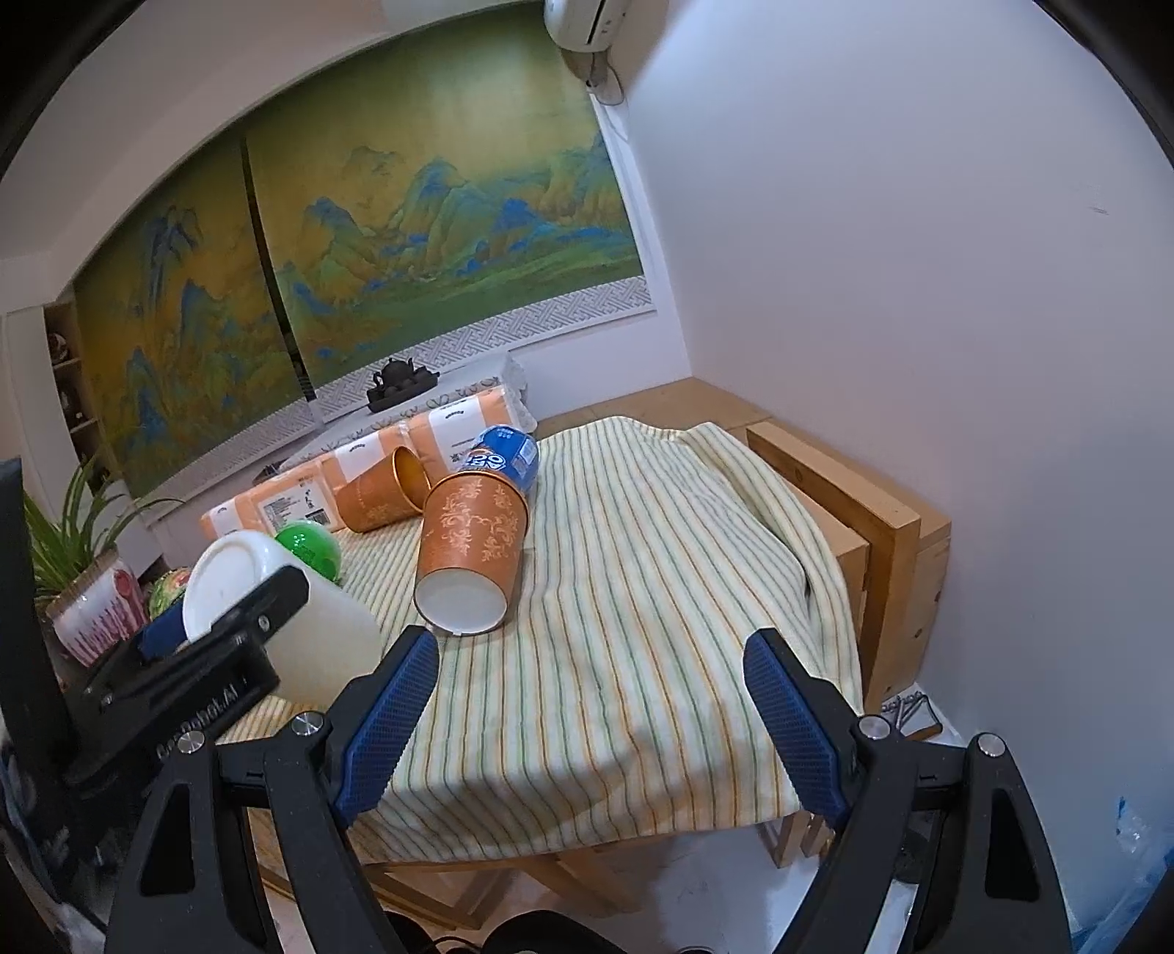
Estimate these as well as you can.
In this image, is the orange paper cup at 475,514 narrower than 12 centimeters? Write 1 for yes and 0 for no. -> 1
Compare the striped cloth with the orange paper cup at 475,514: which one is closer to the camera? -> The striped cloth
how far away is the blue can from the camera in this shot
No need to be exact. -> Around 36 centimeters
